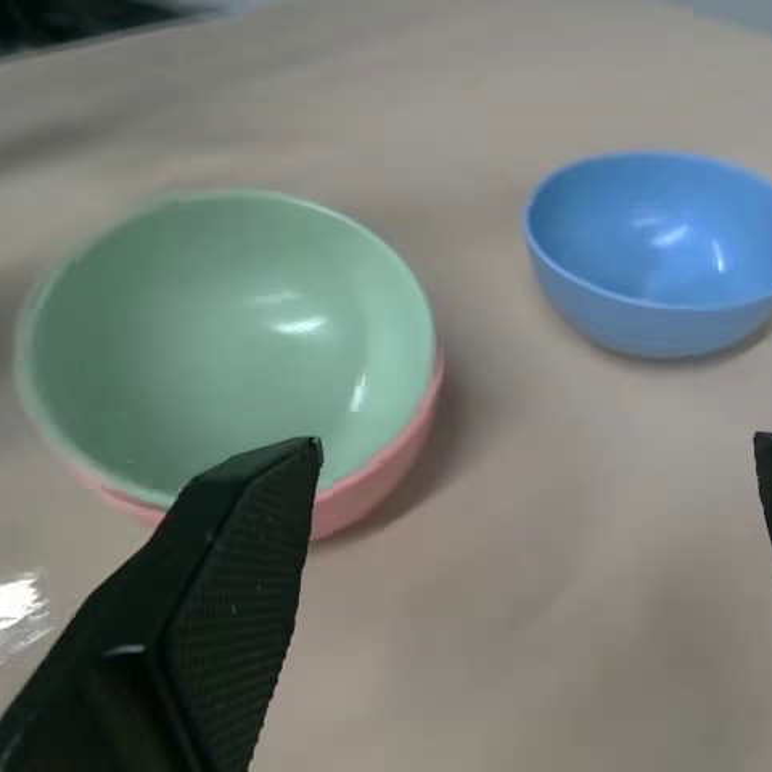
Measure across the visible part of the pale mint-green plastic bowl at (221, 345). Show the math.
Actual span ~ 12.9 cm
Edges: (17, 370), (432, 320)
Span in pixels = sqrt((432 - 17)**2 + (370 - 320)**2) = 418 px
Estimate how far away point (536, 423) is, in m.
0.27
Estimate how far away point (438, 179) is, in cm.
41.6
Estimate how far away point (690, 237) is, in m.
0.34
